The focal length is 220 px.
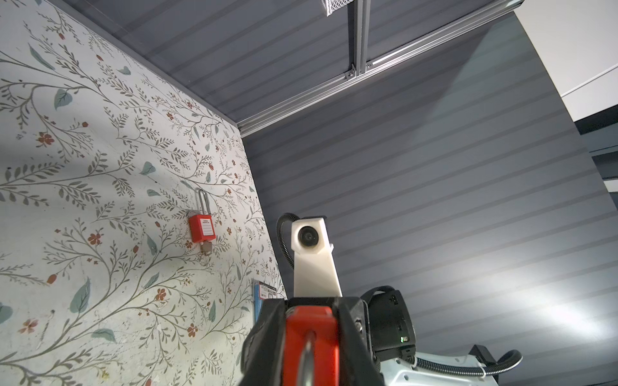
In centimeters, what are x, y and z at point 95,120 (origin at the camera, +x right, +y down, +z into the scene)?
(-29.1, -9.3, 29.5)

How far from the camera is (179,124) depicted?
0.46 metres

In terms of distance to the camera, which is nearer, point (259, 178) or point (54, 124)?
point (54, 124)

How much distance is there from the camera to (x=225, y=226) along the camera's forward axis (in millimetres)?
498

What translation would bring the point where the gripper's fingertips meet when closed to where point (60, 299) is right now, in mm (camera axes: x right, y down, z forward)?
(-239, 44, 114)

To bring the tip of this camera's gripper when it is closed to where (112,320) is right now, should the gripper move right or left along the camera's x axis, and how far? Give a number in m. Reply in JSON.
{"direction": "left", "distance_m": 0.219}

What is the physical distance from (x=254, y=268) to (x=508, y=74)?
35.04 inches

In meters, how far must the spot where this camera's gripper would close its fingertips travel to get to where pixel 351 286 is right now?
0.66

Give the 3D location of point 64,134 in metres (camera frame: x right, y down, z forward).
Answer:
(-0.289, -0.066, 0.256)

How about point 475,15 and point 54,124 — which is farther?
point 475,15

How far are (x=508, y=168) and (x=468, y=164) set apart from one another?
0.336 feet

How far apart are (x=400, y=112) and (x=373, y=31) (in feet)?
0.76

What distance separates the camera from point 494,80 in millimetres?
643

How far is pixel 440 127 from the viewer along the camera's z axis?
26.32 inches

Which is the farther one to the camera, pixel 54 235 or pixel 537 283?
pixel 537 283

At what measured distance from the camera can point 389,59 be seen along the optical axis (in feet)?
2.27

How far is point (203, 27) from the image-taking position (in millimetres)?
433

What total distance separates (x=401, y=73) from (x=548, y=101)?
15.98 inches

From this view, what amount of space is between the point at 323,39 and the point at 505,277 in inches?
30.94

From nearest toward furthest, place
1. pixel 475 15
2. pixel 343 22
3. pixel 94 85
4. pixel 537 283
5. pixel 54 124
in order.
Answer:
pixel 54 124
pixel 94 85
pixel 343 22
pixel 537 283
pixel 475 15

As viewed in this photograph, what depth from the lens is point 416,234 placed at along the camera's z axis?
2.185 ft

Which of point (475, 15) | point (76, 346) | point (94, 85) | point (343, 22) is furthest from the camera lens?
point (475, 15)

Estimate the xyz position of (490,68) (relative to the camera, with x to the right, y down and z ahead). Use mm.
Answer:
(542, -349, 648)

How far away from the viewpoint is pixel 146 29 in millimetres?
403

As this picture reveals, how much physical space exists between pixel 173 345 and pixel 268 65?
596mm

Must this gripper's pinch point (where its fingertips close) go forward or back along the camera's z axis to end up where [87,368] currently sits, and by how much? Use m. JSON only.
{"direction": "forward", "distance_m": 0.117}

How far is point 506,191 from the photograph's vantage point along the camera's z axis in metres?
0.62
